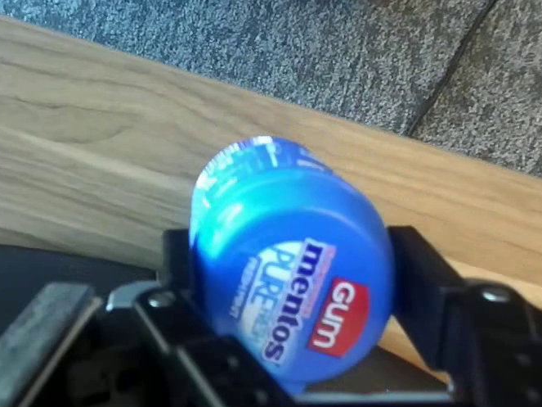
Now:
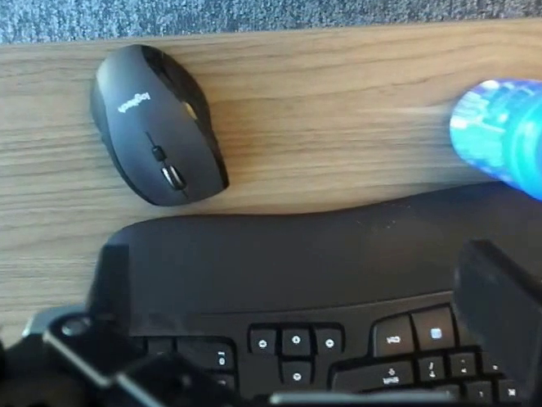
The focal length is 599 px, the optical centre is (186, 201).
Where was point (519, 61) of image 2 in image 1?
[172, 122]
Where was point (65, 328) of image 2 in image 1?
on the gripper
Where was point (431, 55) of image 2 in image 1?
[71, 79]
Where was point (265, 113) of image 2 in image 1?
out of view
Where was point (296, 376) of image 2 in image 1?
out of view
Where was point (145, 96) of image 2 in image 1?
out of view
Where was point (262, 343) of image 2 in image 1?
out of view
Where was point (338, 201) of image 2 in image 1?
out of view
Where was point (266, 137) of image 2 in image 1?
out of view
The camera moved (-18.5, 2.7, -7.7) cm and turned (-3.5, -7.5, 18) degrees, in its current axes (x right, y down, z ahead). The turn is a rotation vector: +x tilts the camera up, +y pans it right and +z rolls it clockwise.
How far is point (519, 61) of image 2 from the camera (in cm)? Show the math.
Same point in image 1: (172, 122)
Lens distortion: small
Corrected for the turn = (172, 122) rotated by (3.5, 7.5, -18) degrees = (220, 81)
Disparity in x = 220 − 519 = -299 px
Pixels from centre = 220 − 186 = 34 px
Depth = (focal length × move right − pixels from centre × move ahead) / disparity = (599 × (-18.5) − 34 × (-7.7)) / (-299) = (-11081.5 − (-261.8)) / (-299) = -10819.7 / (-299) = 36.2 cm
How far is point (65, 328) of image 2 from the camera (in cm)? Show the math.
Same point in image 1: it moves with the camera, so can't triangulate
Depth by eye ≈ 11.2 cm
